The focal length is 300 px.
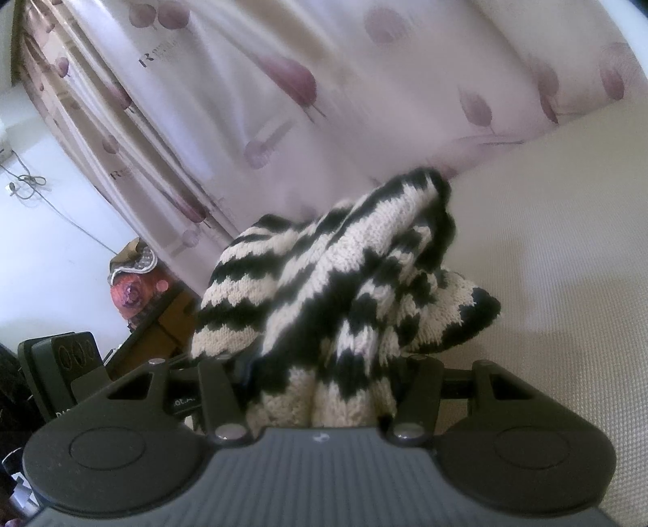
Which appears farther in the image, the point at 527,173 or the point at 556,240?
the point at 527,173

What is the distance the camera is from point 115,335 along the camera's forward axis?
4.275 feet

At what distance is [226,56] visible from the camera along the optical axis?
0.539 m

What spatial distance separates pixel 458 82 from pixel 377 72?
0.149m

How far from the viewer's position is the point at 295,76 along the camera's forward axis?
479 millimetres

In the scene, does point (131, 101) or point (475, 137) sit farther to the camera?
point (131, 101)

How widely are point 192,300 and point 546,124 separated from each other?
1297 mm

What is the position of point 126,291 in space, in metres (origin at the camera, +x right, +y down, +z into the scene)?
(-0.844, 0.067, 1.079)

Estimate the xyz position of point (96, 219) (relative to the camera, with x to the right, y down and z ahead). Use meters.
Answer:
(-1.269, -0.313, 1.299)

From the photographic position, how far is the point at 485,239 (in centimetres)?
32.5

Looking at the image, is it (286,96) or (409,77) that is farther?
(286,96)

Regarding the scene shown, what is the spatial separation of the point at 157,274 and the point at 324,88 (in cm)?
103.6

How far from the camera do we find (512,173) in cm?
40.2

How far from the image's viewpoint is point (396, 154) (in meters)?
0.563

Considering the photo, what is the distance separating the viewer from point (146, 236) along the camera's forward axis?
107.3 centimetres

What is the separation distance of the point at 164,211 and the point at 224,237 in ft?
1.262

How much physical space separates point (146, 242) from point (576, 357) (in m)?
1.316

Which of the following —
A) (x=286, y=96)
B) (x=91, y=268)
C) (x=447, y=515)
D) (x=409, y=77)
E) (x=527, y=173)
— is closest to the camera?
(x=447, y=515)

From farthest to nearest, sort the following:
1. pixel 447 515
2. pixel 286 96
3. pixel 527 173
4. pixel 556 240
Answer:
pixel 286 96 → pixel 527 173 → pixel 556 240 → pixel 447 515

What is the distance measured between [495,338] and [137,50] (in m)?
0.990

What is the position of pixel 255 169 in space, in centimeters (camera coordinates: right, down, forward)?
(-18.7, -28.2, 75.4)

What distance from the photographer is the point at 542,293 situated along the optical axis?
202 mm

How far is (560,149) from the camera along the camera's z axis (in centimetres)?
33.5
